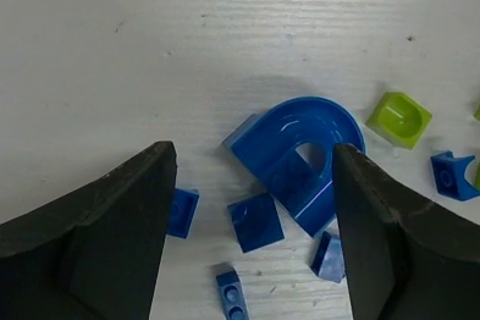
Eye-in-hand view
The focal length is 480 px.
Query: To set a cup down right next to the green brick at x=400, y=119, which side of the image should it go on, right or left?
Result: right
Query: If a detector's box slid from the small blue brick at x=231, y=292 onto the green brick at x=400, y=119 by mistake, did it slide left or right?
Result: right
